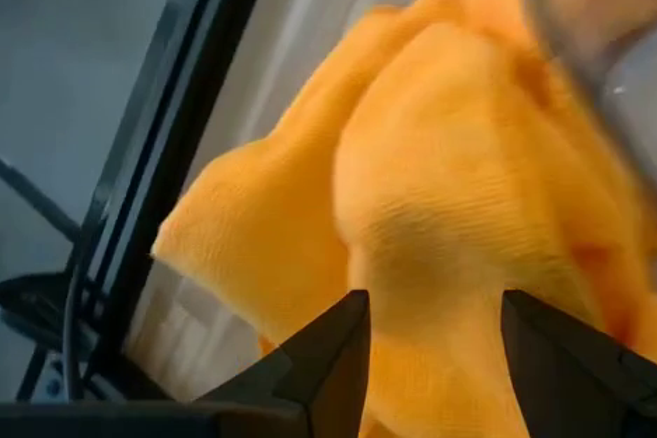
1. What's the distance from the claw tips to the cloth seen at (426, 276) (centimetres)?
About 1.5 centimetres
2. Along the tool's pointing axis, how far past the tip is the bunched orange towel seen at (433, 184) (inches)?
About 0.6 inches
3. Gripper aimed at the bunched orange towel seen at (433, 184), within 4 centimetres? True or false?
True
